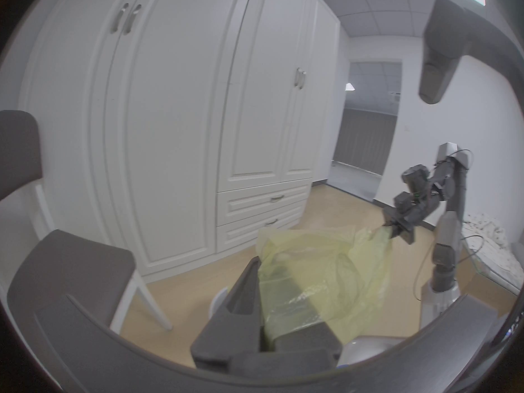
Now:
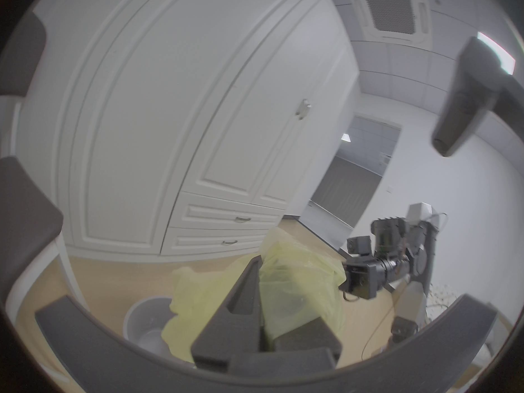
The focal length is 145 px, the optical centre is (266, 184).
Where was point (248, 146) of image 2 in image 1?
[262, 132]
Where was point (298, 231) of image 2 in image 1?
[329, 194]
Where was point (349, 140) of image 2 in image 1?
[353, 88]
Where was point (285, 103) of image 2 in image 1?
[280, 79]
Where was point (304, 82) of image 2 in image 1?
[291, 52]
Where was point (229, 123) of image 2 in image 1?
[238, 118]
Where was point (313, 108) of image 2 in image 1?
[308, 73]
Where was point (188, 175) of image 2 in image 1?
[220, 177]
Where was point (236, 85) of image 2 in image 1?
[231, 81]
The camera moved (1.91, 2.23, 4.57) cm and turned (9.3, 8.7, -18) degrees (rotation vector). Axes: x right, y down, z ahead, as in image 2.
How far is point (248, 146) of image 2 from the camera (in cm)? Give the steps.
Match in image 1: (262, 132)
Lens distortion: small
Without the rotation = (262, 132) rotated by (-9.3, -8.7, 18) degrees = (253, 155)
Disparity in y = 155 - 146 = 9 px, too small to triangulate
Estimated depth ≈ 62.5 cm
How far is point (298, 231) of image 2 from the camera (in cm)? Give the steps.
Match in image 1: (329, 194)
Lens distortion: small
Without the rotation = (329, 194) rotated by (-9.3, -8.7, 18) degrees = (297, 232)
Disparity in x = 297 - 298 = -1 px, too small to triangulate
Estimated depth ≈ 219.4 cm
